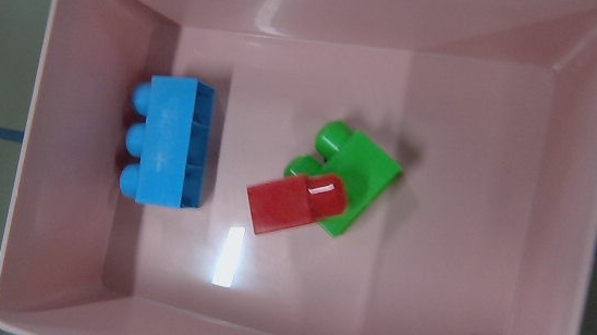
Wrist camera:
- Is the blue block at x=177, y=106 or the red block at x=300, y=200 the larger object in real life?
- The blue block.
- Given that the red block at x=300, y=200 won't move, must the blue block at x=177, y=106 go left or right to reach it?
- Right.
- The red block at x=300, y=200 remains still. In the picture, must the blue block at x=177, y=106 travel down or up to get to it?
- Down.
